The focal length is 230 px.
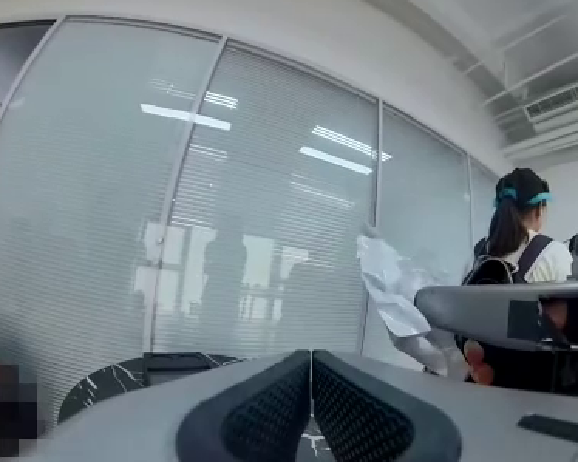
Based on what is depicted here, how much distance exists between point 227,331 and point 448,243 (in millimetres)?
1667

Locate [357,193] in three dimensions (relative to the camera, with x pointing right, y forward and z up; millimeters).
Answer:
(404, 1328, 222)

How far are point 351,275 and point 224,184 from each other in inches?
32.28

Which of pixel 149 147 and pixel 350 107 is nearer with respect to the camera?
pixel 149 147

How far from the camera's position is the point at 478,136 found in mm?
1982

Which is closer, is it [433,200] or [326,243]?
[326,243]

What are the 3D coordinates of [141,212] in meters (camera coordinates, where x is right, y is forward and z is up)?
(-0.647, 0.940, 0.083)

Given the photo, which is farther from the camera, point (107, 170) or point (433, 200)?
point (433, 200)

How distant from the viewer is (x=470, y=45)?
1.614 m

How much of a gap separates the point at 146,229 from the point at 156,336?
464mm

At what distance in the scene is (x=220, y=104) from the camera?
111.6 centimetres

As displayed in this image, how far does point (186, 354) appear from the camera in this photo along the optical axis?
2.406ft

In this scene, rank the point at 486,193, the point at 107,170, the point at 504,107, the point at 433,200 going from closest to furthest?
the point at 107,170, the point at 433,200, the point at 486,193, the point at 504,107

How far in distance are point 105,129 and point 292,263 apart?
1.120 metres

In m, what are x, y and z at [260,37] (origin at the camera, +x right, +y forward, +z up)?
(-0.201, 1.239, 1.223)

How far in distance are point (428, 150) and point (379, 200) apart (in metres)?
0.759

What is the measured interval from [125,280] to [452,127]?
8.799ft

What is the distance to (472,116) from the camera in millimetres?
1996

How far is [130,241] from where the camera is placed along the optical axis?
911mm

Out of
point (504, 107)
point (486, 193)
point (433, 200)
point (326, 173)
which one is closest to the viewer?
point (326, 173)

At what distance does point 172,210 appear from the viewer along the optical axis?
3.248 feet

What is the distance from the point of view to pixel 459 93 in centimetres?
197.7

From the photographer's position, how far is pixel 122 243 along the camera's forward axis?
898 millimetres
